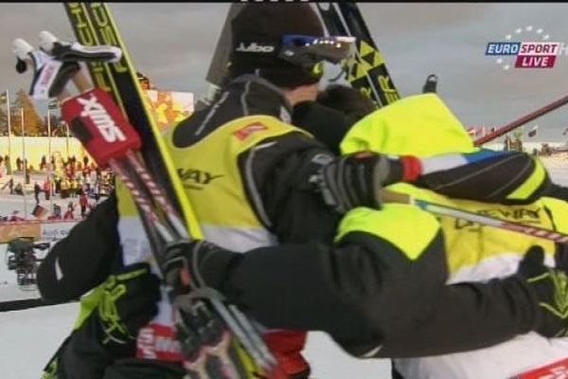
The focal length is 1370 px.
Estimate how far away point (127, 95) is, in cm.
361.6
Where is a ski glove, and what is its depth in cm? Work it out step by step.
Position in the image: (362, 179)
Edge pixels: (317, 189), (419, 165)
Apparent span = √((419 - 317)² + (189 - 165)²) = 105 px
Real span ≈ 23.0 cm
Distance = focal length × real span / apparent span = 1370 × 23.0 / 105 = 300.1 cm
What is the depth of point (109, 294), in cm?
350.4
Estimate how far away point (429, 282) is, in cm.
292.0
